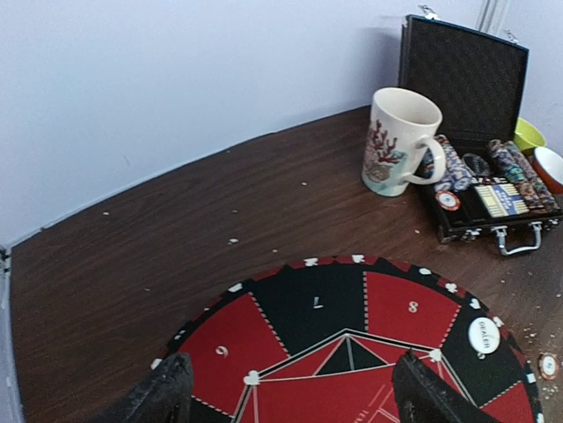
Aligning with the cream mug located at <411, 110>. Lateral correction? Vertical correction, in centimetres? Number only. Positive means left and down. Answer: [-16.3, -6.9]
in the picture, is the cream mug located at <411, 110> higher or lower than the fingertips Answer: higher
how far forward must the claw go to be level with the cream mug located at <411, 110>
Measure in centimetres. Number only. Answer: 34.2
